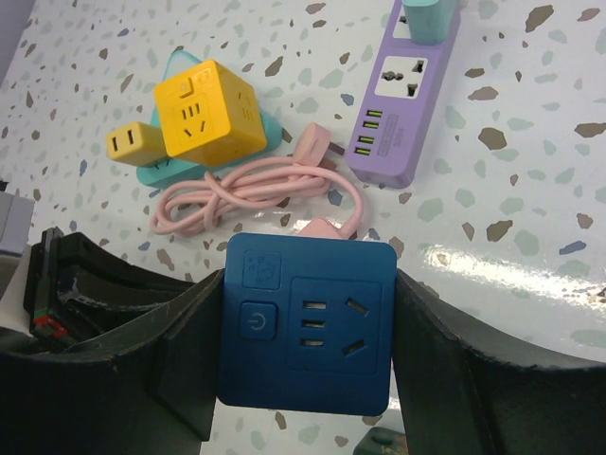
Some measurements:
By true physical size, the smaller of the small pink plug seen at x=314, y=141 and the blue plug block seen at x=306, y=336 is the small pink plug.
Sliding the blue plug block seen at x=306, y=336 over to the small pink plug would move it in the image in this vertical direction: up.
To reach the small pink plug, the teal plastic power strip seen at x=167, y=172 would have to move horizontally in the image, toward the right.
